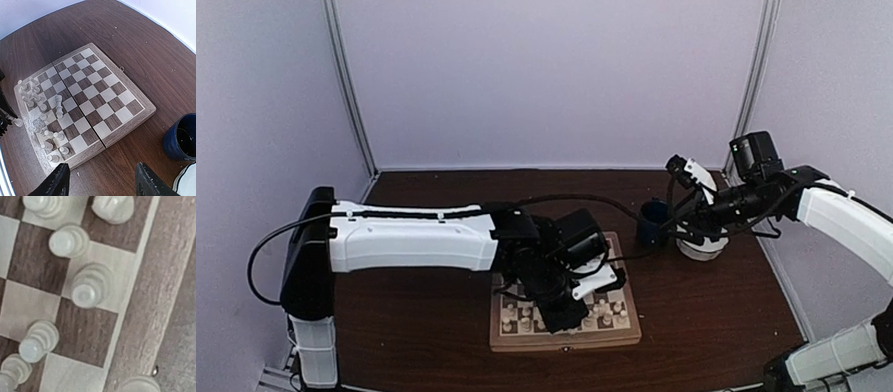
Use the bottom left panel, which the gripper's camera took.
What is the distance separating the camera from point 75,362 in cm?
16.3

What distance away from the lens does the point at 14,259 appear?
6.17 inches

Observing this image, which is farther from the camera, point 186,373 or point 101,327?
point 186,373

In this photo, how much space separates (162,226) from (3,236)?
0.079 m

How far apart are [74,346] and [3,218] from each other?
7.4cm

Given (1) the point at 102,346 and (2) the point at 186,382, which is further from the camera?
(2) the point at 186,382

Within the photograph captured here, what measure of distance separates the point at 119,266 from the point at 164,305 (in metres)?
0.029

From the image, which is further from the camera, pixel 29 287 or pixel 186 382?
pixel 186 382

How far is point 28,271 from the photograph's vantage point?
157mm

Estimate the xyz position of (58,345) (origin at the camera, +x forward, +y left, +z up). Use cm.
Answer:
(16.3, 2.1, -2.6)

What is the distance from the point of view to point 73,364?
0.164 metres

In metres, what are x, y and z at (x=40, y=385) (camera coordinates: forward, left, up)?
(0.168, 0.032, -0.049)

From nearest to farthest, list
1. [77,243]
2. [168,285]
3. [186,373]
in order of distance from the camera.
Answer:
[77,243]
[168,285]
[186,373]

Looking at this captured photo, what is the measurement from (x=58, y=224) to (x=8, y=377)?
7.7 cm

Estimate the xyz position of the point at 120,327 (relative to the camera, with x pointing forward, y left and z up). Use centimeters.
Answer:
(15.7, -1.1, -1.6)

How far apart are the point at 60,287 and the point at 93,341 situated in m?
0.032

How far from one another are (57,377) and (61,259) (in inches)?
2.46

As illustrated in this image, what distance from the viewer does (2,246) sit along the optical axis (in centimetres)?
15.6

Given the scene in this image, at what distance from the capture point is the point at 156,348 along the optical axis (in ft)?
0.518

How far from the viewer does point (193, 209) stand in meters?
0.143

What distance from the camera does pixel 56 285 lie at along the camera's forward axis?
0.515 ft

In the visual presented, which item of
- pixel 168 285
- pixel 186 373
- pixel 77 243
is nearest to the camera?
pixel 77 243

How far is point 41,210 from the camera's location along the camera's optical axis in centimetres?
12.7
